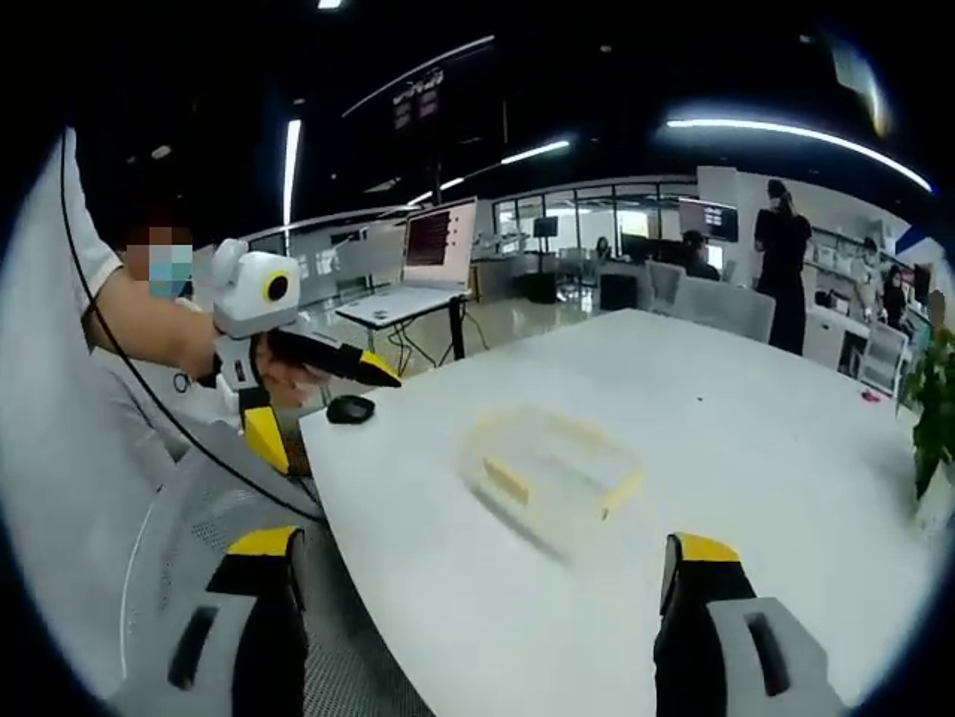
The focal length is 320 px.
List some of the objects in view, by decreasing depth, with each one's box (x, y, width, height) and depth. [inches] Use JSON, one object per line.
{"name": "computer monitor", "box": [533, 217, 25, 21], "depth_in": 172.9}
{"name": "computer monitor", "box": [621, 233, 30, 31], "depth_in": 156.8}
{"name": "computer monitor", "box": [646, 239, 43, 27], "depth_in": 142.1}
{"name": "computer monitor", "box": [706, 245, 18, 27], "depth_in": 80.2}
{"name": "computer monitor", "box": [679, 197, 60, 46], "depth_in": 74.7}
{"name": "gray mesh chair", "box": [646, 261, 40, 53], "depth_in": 69.6}
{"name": "gray mesh chair", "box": [673, 276, 103, 68], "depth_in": 33.8}
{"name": "laptop", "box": [336, 199, 142, 128], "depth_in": 31.0}
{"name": "computer monitor", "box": [403, 200, 73, 87], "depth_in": 30.8}
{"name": "black computer mouse", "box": [325, 396, 50, 28], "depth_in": 20.4}
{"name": "clear plastic container", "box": [461, 406, 181, 153], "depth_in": 14.1}

